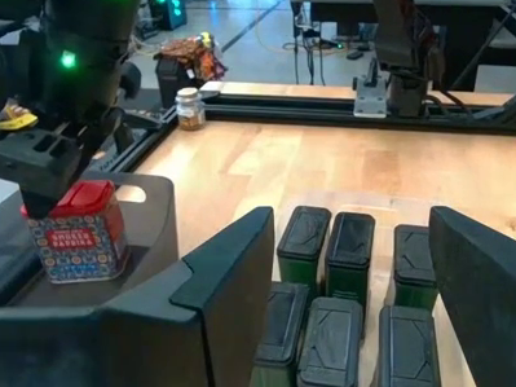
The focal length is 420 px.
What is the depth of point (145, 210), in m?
0.395
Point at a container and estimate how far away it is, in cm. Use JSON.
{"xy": [327, 366], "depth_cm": 21.6}
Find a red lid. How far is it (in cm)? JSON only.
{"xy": [83, 201], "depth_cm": 35.4}
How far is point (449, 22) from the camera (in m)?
0.878
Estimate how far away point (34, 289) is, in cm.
37.4
